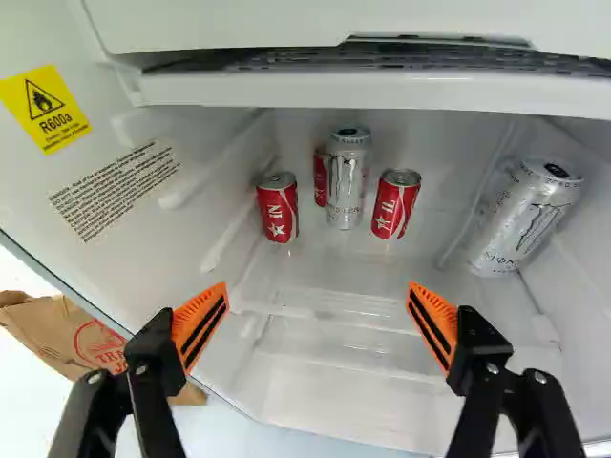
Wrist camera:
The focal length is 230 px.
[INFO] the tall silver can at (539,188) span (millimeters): 153
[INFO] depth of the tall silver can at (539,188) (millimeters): 221
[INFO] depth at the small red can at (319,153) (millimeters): 375
